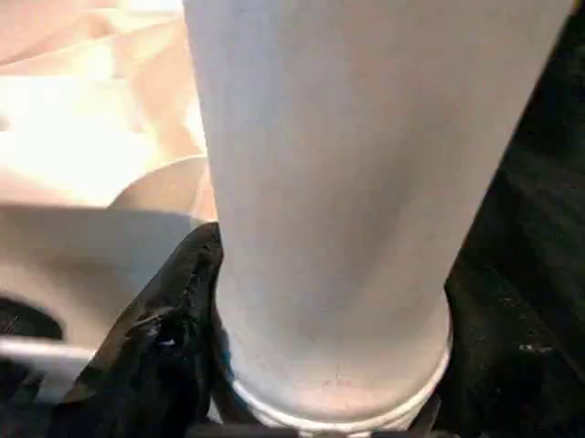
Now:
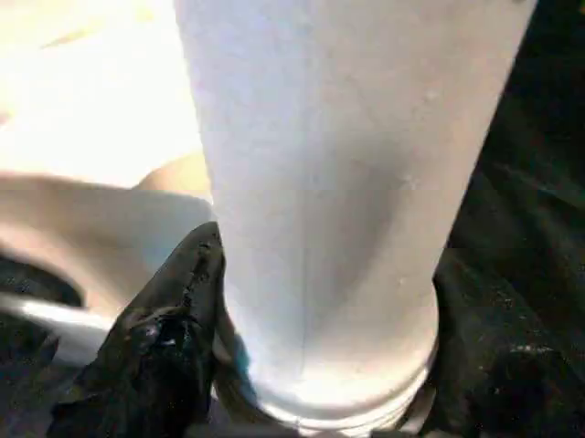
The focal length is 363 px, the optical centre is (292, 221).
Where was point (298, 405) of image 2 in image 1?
moved
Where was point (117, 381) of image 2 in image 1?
on the gripper
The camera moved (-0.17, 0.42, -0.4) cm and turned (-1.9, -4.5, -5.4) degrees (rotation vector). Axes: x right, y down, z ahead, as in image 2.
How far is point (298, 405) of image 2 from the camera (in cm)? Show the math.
In image 1: it moved, so can't triangulate
Depth ≈ 7.4 cm
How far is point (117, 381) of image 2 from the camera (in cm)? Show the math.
In image 1: it moves with the camera, so can't triangulate
Depth ≈ 5.6 cm
